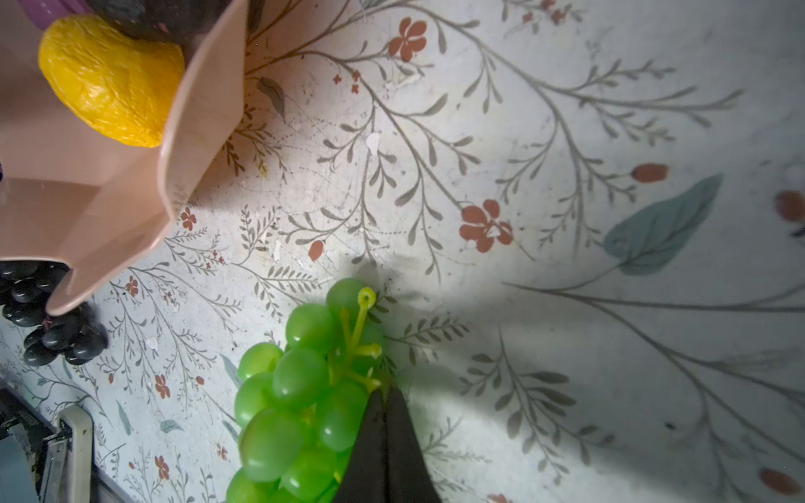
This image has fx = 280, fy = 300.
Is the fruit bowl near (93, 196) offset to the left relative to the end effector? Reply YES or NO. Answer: YES
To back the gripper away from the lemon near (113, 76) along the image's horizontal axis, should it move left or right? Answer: right
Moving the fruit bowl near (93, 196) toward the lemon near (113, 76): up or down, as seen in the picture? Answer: up
